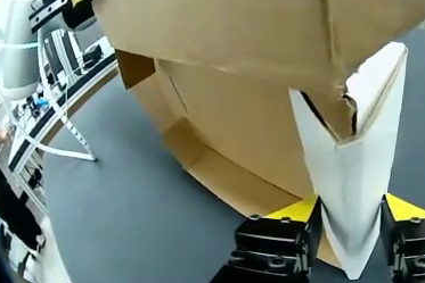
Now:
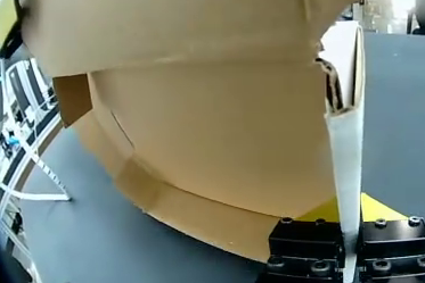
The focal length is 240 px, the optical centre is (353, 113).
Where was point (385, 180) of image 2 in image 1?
[415, 175]
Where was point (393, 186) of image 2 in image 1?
[420, 183]
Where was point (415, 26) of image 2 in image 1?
out of view
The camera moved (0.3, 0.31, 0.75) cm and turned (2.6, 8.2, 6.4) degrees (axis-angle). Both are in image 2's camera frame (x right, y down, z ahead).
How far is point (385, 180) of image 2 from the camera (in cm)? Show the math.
Match in image 1: (415, 175)
Lens distortion: small
Corrected for the turn = (415, 175) rotated by (-2.6, -8.2, -6.4) degrees = (387, 180)
Shift in x = 387 − 385 = 2 px, too small to triangulate
Estimated depth ≈ 19.2 cm
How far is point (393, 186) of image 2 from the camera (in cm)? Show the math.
Match in image 1: (420, 183)
Lens distortion: too large to triangulate
Estimated depth ≈ 18.5 cm
